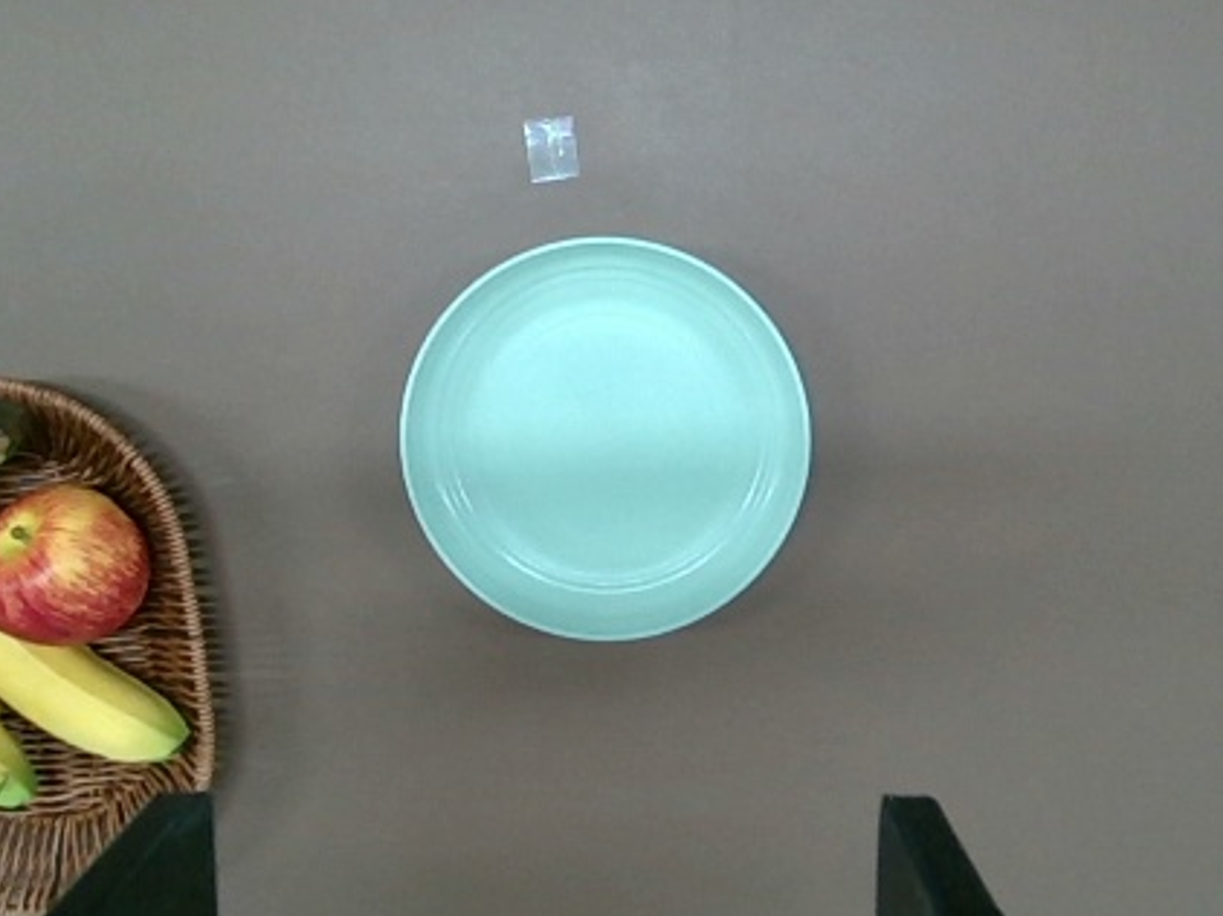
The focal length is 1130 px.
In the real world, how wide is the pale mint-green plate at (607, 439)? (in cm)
19.8 cm
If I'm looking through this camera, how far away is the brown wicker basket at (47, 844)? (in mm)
584 mm
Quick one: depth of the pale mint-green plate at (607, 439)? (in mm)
561 mm
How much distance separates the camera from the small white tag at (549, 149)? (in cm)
54.9 cm
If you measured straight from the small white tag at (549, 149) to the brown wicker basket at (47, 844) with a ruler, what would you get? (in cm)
44.5 cm
